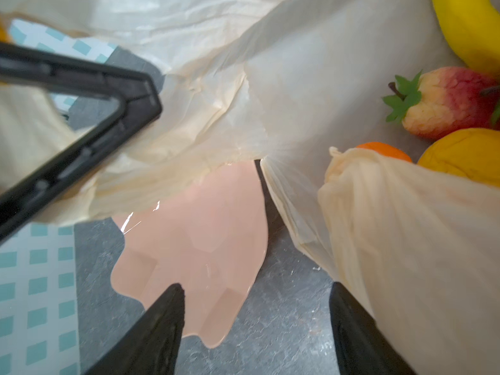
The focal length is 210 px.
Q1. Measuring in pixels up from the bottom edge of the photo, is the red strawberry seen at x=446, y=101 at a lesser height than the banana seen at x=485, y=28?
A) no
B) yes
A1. B

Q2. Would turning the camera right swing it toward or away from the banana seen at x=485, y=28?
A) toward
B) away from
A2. A

